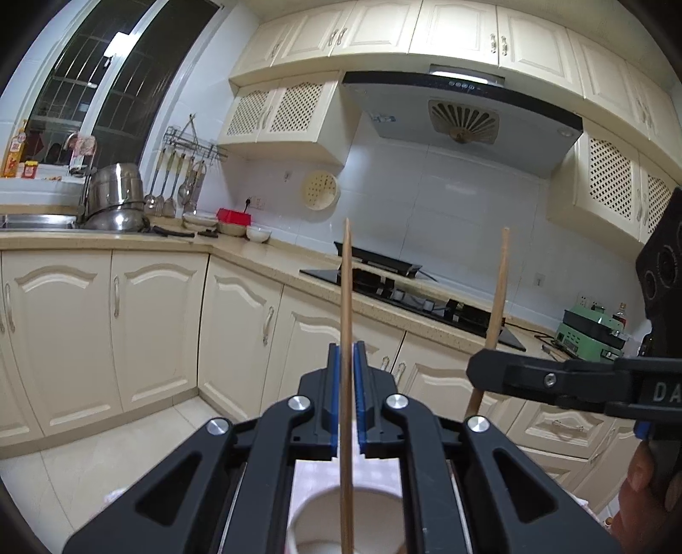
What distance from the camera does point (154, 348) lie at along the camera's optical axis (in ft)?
2.725

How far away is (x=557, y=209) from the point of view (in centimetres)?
81.2

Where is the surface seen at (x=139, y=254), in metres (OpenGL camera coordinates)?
(-0.688, 0.103, -0.682)

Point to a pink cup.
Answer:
(316, 524)

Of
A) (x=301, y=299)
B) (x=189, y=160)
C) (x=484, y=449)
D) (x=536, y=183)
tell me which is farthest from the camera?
(x=189, y=160)

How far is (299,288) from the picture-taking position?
0.803 metres

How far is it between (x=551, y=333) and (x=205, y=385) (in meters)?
1.665

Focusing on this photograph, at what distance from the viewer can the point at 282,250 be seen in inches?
57.18

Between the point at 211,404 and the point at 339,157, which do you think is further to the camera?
the point at 339,157

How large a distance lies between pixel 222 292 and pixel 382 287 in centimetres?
60.7

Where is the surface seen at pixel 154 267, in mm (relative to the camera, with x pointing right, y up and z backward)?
(-670, 62, -756)

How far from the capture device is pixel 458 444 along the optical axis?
0.063 m

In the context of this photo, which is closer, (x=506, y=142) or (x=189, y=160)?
(x=506, y=142)

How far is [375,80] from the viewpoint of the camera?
73.2 centimetres

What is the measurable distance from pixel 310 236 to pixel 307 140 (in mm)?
542

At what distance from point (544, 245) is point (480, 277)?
1.221 feet

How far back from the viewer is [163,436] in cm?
76.3

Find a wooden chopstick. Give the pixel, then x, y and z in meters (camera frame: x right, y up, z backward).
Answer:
(346,298), at (0.002, -0.008, -0.149)

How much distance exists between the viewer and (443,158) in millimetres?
1133
